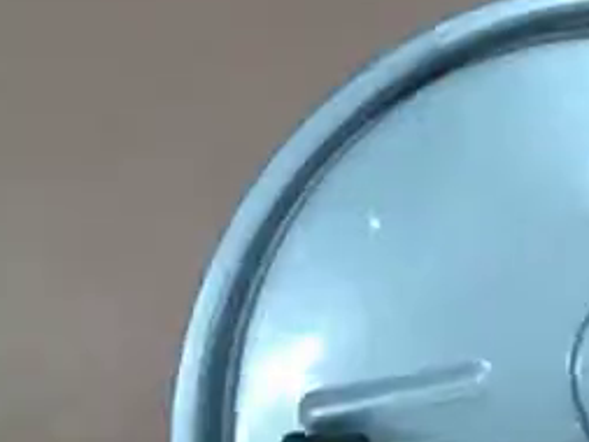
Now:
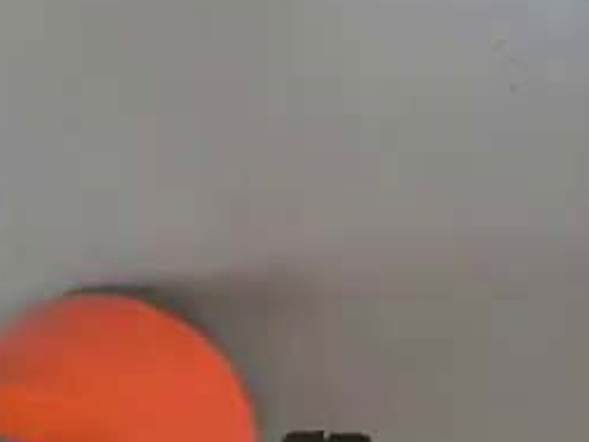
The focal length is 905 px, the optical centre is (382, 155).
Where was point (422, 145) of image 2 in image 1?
out of view
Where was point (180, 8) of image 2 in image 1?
out of view
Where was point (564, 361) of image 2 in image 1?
out of view
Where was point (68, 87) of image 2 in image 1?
out of view
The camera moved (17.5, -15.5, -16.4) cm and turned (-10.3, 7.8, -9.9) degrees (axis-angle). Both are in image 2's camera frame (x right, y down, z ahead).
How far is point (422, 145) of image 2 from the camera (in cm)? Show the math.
Same point in image 1: out of view, so can't triangulate
Depth by eye: about 52.5 cm
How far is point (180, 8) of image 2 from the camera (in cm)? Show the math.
Same point in image 1: out of view, so can't triangulate
Depth by eye: about 51.3 cm
